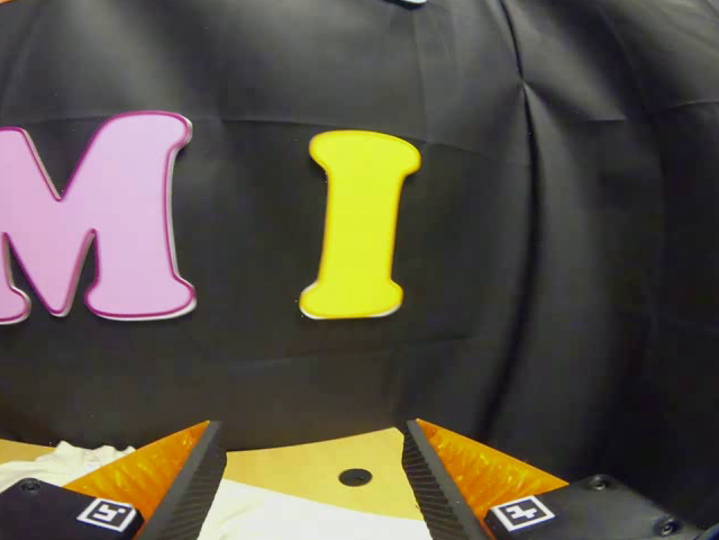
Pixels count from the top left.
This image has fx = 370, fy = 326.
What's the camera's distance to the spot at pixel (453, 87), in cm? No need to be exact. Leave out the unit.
60

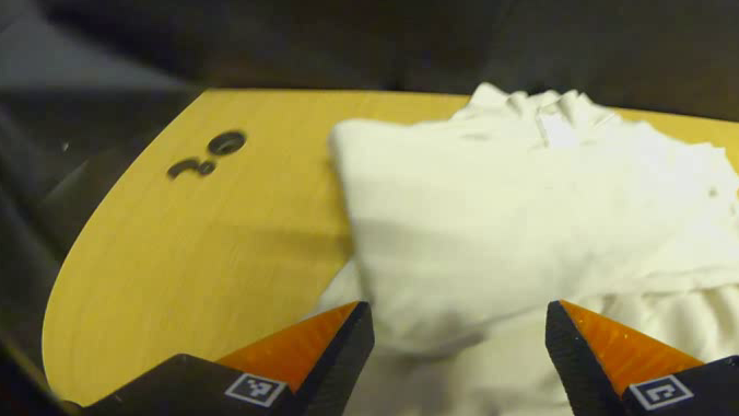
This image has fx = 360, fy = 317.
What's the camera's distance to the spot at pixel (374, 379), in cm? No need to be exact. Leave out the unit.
21

